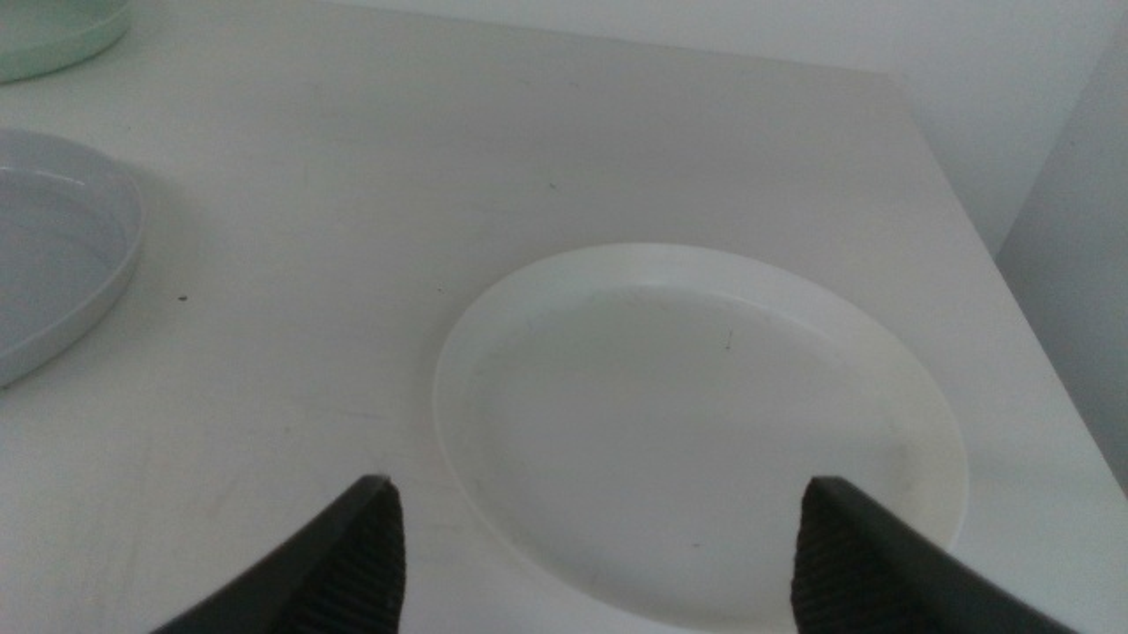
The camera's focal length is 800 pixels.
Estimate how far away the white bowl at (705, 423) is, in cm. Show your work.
Physical size ≈ 18.9 cm
Opposite edges: (441, 352), (959, 525)
Size in the image = √((959 - 441)² + (525 - 352)²) = 546 px
Distance = focal length · physical size / size in the image = 800 · 18.9 / 546 = 27.7 cm
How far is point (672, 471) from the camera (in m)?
0.283
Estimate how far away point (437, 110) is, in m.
0.489
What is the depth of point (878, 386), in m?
0.321
